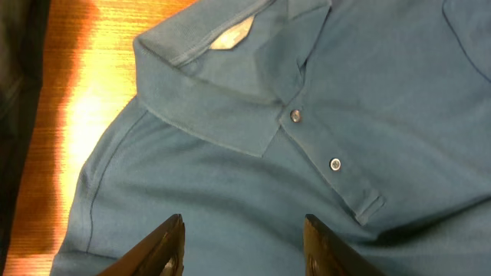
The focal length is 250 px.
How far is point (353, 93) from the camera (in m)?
0.250
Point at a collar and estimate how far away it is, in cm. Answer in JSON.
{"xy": [229, 118], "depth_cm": 23.1}
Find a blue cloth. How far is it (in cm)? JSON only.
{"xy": [376, 64], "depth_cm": 25.5}
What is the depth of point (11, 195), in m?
0.183
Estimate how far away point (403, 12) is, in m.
0.261
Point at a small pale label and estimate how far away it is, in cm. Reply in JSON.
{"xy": [235, 34], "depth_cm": 23.4}
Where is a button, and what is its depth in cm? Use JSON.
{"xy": [295, 116], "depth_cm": 24.0}
